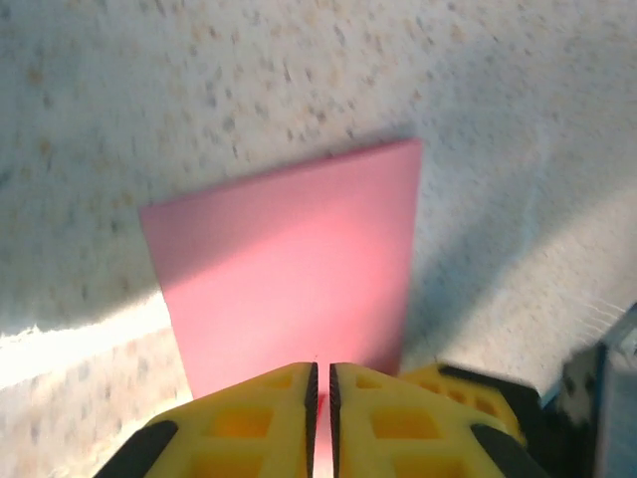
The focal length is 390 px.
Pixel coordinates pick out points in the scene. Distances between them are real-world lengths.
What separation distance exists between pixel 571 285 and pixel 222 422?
13.23 inches

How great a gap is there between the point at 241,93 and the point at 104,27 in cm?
3.2

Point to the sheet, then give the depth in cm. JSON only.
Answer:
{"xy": [299, 263], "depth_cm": 12.9}

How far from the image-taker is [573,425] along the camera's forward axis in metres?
0.143

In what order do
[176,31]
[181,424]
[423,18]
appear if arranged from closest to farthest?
[181,424] < [176,31] < [423,18]

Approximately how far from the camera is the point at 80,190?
8.3 centimetres

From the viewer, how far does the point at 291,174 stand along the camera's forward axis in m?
0.114

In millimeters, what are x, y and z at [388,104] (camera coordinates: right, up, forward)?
(23, 44, 127)

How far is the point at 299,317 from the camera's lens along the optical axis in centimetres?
13.8

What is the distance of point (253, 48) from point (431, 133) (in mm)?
77

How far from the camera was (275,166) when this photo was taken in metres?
0.110

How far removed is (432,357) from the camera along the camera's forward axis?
0.211 meters

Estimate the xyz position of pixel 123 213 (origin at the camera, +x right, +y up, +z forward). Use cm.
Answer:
(-4.6, 0.6, 9.0)

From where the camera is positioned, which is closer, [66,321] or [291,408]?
[291,408]

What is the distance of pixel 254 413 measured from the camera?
7.0cm

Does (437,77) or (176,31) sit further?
(437,77)

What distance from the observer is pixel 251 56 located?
95 mm

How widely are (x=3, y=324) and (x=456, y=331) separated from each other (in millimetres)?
201
